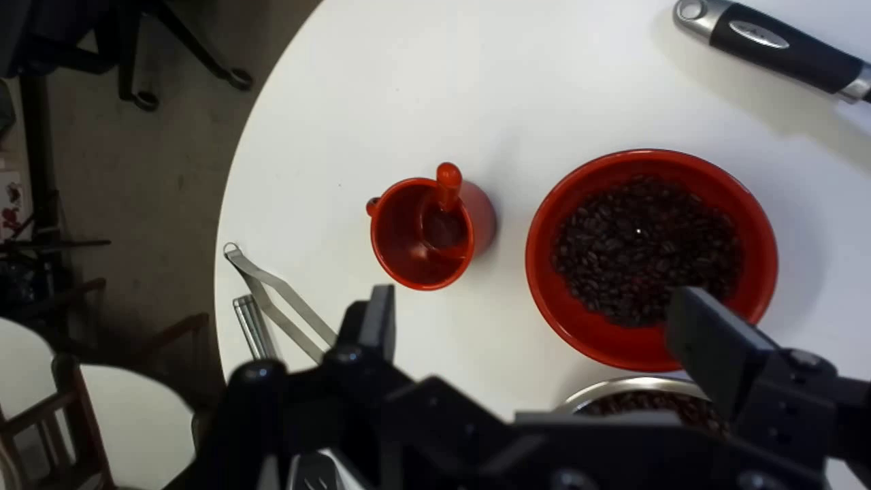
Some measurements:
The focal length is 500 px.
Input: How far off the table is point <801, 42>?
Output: Its height is 2.4 centimeters.
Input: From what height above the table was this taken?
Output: The camera is at 43.3 centimeters.
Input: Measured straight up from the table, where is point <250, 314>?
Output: Its height is 1.7 centimeters.
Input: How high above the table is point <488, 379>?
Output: It's 0.0 centimeters up.
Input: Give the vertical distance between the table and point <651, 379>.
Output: It's 1.8 centimeters up.
